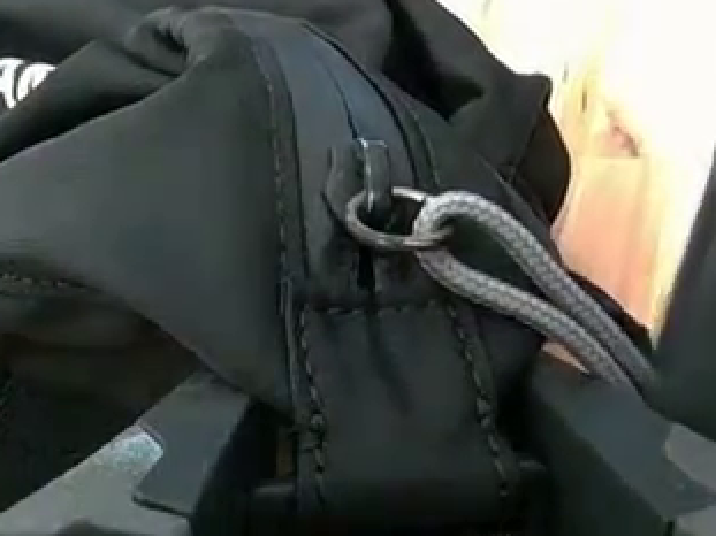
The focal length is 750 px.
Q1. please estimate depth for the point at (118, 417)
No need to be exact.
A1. 13 centimeters

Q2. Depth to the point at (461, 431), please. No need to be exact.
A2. 8 centimeters

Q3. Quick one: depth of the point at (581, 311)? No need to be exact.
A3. 9 centimeters

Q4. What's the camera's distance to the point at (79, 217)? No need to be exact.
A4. 10 centimeters

